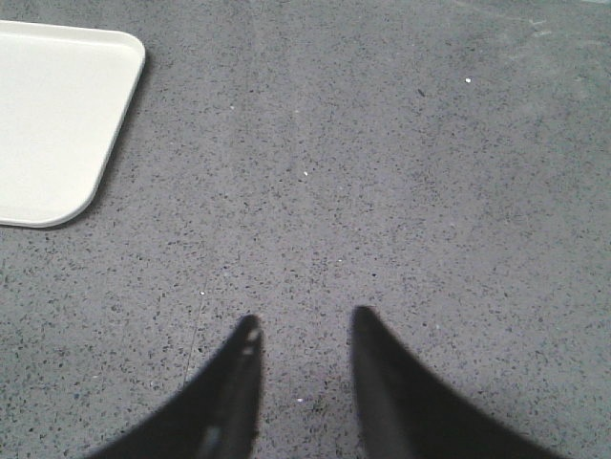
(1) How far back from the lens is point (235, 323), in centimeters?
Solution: 31.3 cm or so.
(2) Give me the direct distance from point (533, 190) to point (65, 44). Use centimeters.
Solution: About 44.6 cm apart.
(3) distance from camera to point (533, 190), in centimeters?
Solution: Depth: 39.5 cm.
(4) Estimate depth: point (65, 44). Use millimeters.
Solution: Depth: 453 mm.
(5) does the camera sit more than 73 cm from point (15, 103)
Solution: no
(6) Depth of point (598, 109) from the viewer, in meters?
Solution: Roughly 0.456 m.
